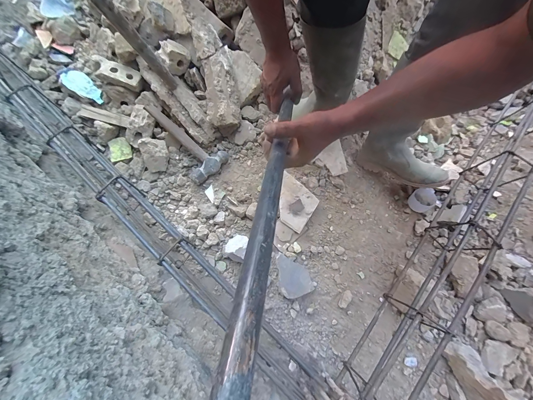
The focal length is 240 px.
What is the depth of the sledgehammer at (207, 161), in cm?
79.7
